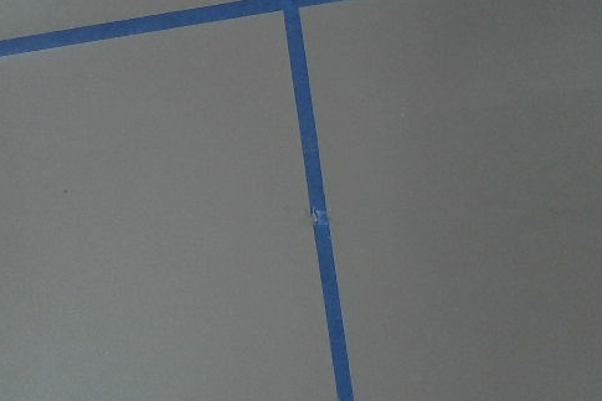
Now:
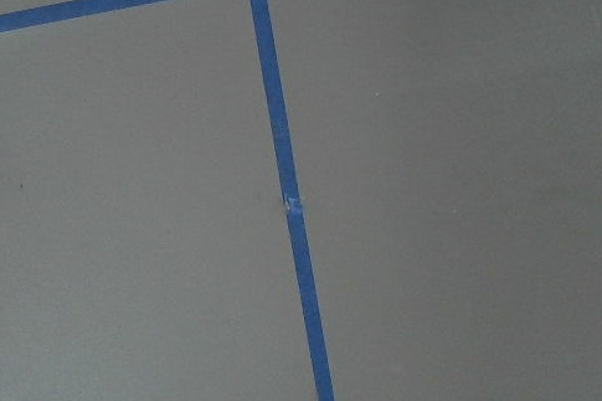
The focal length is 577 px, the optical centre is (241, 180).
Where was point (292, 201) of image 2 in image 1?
[319, 213]
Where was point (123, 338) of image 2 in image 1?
[155, 339]
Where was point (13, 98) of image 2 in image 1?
[60, 110]
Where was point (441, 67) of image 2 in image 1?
[463, 91]
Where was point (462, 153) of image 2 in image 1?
[481, 172]
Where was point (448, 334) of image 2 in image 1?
[465, 345]
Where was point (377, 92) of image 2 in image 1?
[403, 113]
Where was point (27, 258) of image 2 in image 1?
[67, 261]
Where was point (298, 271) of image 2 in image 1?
[323, 280]
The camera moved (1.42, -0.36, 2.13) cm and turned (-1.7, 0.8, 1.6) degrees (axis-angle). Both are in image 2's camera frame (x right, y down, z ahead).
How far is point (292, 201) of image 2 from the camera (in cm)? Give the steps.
In image 1: (319, 213)
Lens distortion: small
Without the rotation = (319, 213) rotated by (1.7, -0.8, -1.6) degrees = (311, 194)
Shift in x = 311 - 292 = 19 px
Pixels from centre = 311 - 241 = 70 px
Depth = (focal length · move right - pixels from centre · move ahead) / shift = (577 · 1.42 - 70 · 2.13) / 19 = (819.34 - 149.1) / 19 = 670.24 / 19 = 35.3 cm
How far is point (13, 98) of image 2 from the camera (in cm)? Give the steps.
In image 1: (60, 110)
Lens distortion: small
Without the rotation = (60, 110) rotated by (1.7, -0.8, -1.6) degrees = (48, 97)
Shift in x = 48 - 13 = 35 px
Pixels from centre = 48 - 241 = -193 px
Depth = (focal length · move right - pixels from centre · move ahead) / shift = (577 · 1.42 - (-193) · 2.13) / 35 = (819.34 - (-411.09)) / 35 = 1230.43 / 35 = 35.2 cm
